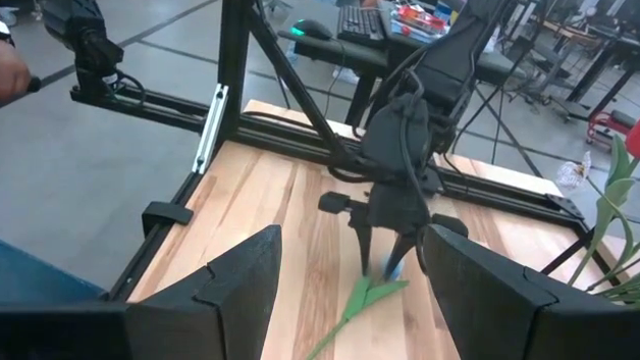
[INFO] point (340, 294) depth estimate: 42.5 cm
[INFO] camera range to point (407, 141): 32.6 cm
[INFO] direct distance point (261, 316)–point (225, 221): 40.4 cm
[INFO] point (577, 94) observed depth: 410.6 cm
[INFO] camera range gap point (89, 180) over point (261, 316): 148.2 cm
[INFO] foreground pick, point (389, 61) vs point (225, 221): Point (225, 221)
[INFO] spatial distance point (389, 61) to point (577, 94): 436.7 cm
